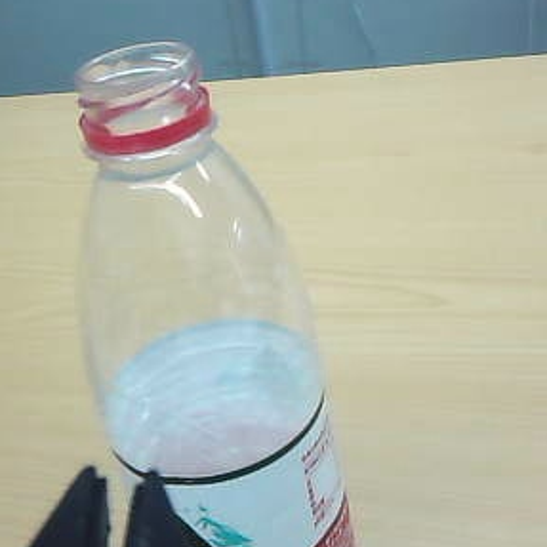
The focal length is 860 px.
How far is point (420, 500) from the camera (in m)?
0.35
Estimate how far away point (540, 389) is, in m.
0.40
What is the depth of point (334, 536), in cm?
24.1
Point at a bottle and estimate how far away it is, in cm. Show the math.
Location: (202, 361)
Endpoints: (88, 367), (311, 325)
Span in pixels = sqrt((311 - 88)**2 + (367 - 325)**2) = 227 px
True span ~ 5.8 cm
Distance = focal length * true span / span in pixels = 860 * 5.8 / 227 = 22.0 cm
